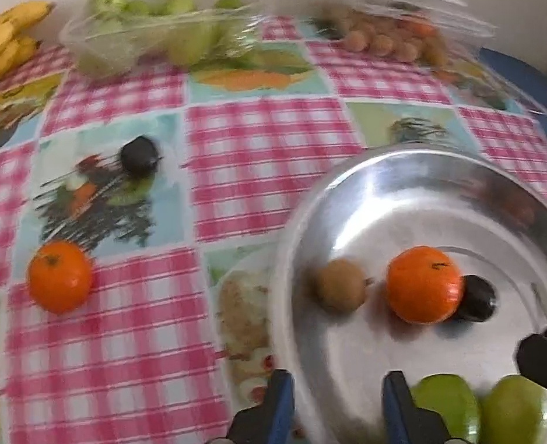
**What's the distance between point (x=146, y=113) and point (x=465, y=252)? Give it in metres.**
0.253 metres

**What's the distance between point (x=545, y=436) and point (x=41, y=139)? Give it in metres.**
0.387 metres

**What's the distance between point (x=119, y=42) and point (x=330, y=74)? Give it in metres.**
0.189 metres

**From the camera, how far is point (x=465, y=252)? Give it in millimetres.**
211 millimetres

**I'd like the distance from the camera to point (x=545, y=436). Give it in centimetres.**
11.3 centimetres

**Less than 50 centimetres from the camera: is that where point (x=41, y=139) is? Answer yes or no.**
yes

